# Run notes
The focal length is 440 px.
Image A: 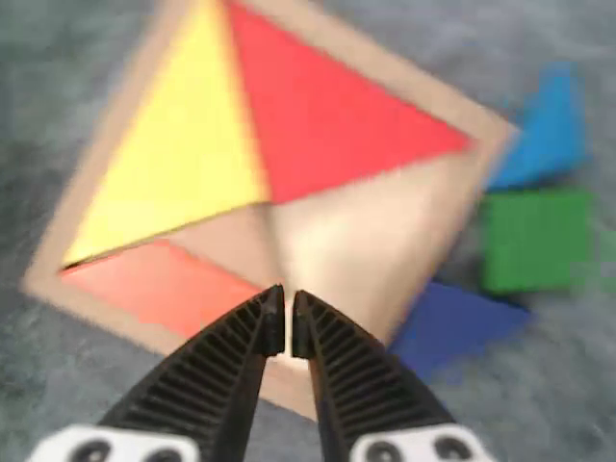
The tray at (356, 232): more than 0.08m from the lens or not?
Yes
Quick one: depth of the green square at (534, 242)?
About 0.154m
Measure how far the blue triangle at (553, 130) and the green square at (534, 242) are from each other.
About 0.039m
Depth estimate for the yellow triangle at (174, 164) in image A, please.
About 0.141m
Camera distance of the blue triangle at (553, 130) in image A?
About 0.150m
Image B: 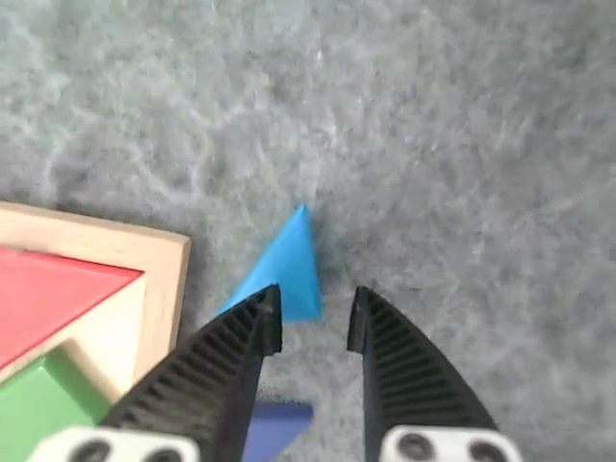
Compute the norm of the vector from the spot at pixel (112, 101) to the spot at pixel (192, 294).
About 0.061m
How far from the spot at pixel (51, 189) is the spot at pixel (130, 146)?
About 0.027m
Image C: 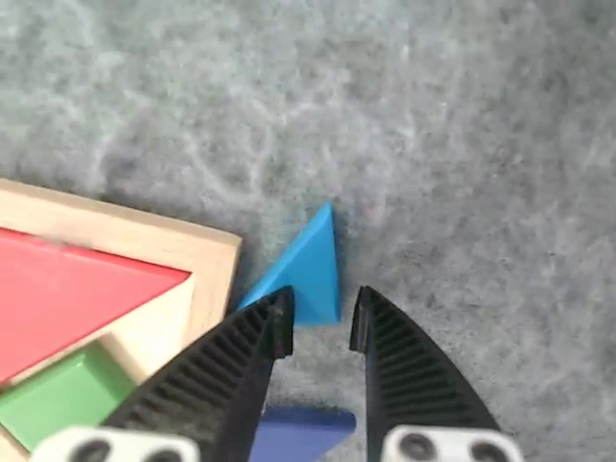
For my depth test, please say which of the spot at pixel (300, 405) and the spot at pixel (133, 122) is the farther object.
The spot at pixel (300, 405)
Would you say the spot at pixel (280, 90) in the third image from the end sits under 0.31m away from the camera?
Yes
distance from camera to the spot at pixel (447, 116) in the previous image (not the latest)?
About 0.129m
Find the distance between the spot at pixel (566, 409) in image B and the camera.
About 0.150m
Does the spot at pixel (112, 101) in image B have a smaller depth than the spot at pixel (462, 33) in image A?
Yes
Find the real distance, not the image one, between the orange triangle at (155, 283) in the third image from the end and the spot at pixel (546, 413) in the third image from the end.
About 0.156m
